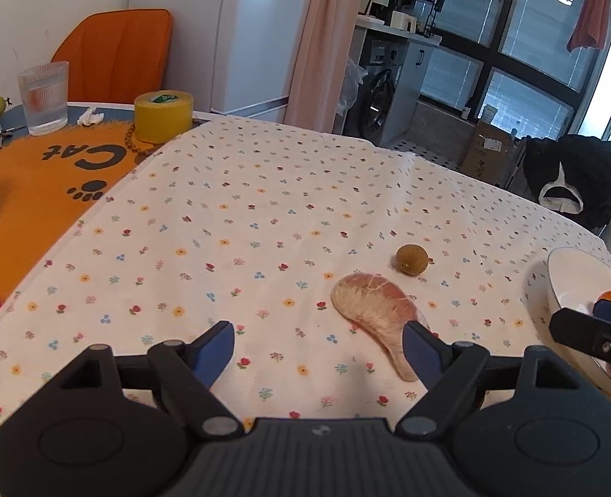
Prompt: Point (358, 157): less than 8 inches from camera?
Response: no

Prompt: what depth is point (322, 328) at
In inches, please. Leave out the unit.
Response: 8.8

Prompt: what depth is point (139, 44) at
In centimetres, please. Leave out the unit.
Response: 76.4

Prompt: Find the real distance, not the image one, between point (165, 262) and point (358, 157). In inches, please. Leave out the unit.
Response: 12.3

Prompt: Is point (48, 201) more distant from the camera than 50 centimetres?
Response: no

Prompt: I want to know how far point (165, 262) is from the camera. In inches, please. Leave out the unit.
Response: 9.0

